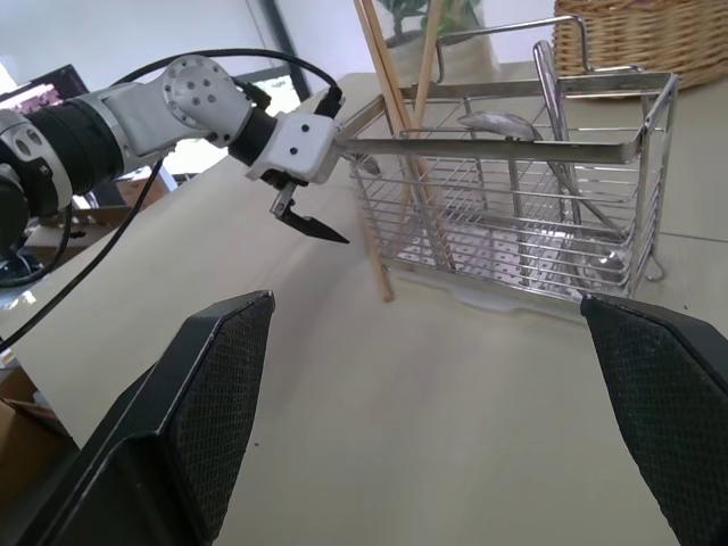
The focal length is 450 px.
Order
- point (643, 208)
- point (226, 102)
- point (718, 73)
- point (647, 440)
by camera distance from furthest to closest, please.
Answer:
point (718, 73)
point (226, 102)
point (643, 208)
point (647, 440)

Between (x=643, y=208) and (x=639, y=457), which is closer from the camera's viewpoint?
(x=639, y=457)

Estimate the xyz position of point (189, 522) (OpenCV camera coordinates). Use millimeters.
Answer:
(-24, 37, 64)

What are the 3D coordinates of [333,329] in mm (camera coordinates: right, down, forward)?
(-20, 50, 377)

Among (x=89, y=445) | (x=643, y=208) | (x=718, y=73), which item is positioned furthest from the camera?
(x=718, y=73)

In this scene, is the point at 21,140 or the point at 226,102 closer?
the point at 21,140

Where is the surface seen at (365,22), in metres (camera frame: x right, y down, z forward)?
(0.006, -0.201, 0.360)

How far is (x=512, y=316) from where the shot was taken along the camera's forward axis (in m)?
0.33

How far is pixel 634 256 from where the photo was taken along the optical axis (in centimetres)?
27.9

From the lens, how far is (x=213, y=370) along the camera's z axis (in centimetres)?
6.9

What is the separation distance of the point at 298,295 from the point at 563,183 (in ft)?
0.83

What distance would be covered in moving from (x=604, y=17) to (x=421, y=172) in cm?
38.2

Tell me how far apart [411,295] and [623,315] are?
296 mm

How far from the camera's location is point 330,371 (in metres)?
0.35

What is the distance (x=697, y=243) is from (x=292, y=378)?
32.0 cm

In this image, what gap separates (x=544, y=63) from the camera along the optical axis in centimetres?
28.1

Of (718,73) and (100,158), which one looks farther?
(718,73)

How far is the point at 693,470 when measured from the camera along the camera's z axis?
6.7 cm

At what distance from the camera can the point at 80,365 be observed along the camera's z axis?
0.46 metres

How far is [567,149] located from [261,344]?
0.695 feet

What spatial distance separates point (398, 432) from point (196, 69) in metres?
0.29

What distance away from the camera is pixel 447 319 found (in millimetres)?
348

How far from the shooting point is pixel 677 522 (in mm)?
71
